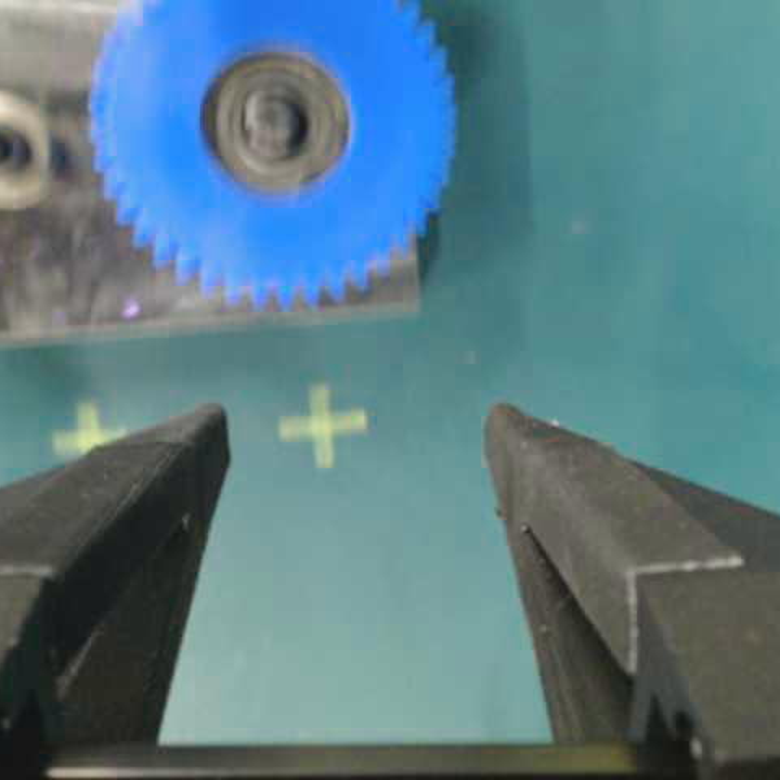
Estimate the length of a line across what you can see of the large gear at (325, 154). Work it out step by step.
True span ≈ 8.3 cm
Opposite edges: (98, 154), (452, 154)
Span in the image = 452 - 98 = 354 px
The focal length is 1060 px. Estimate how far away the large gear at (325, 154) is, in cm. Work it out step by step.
Depth = focal length · true span / span in the image = 1060 · 8.3 / 354 = 24.9 cm
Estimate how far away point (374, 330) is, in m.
0.32
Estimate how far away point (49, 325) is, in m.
0.30
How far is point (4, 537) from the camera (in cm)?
9.7
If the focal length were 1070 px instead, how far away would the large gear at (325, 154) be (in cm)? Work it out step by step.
Depth = focal length · true span / span in the image = 1070 · 8.3 / 354 = 25.1 cm
